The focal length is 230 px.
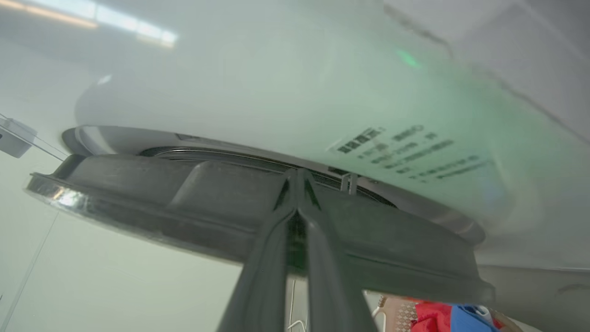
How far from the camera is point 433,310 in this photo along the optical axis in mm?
449
